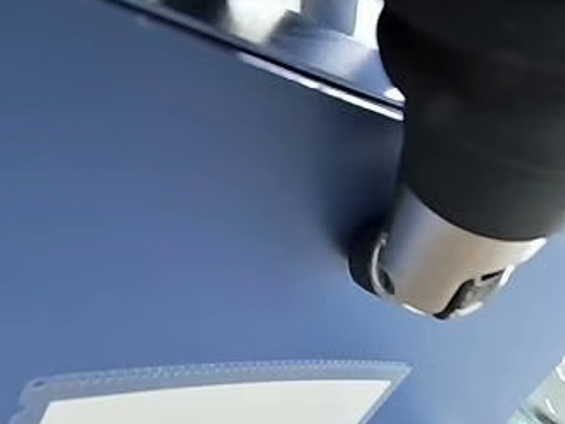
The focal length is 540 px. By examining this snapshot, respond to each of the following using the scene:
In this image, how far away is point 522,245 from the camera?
0.293ft

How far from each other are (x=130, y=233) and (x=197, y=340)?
0.108 feet

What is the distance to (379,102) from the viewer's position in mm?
97

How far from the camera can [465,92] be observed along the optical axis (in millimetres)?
67

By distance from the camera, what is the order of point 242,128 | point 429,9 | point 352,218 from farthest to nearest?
point 352,218
point 242,128
point 429,9

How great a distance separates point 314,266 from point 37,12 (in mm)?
70

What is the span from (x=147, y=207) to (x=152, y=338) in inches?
1.26

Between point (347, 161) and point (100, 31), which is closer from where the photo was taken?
point (100, 31)

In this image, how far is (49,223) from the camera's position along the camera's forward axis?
8.3cm

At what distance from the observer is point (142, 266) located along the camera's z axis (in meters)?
0.096

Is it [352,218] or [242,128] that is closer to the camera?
[242,128]

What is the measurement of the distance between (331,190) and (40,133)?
0.052 m

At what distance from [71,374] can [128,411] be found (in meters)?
0.021

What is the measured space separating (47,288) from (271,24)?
5.9 centimetres

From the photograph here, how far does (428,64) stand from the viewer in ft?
0.226

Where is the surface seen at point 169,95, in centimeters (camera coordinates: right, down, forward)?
(-1.7, -1.7, 8.0)

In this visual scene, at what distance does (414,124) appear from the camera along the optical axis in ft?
0.258

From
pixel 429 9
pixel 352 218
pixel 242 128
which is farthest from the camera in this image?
pixel 352 218

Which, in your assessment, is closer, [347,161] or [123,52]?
[123,52]

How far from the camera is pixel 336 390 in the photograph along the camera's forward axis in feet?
0.490

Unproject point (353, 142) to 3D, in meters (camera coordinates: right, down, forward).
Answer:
(0.013, -0.013, 0.098)

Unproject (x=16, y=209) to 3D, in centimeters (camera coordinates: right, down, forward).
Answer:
(-3.9, 0.0, 8.0)

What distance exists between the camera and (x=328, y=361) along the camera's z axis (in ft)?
0.455
